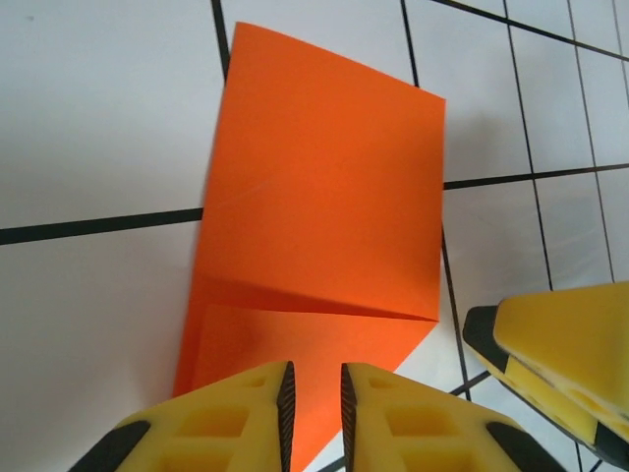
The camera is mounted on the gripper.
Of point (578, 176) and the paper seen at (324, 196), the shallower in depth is the paper seen at (324, 196).
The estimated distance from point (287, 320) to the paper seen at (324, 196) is 2 in.
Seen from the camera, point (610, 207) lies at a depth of 12 in.
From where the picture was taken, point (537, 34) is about 11 in away.
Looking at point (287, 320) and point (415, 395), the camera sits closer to point (415, 395).
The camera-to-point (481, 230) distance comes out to 8 in.
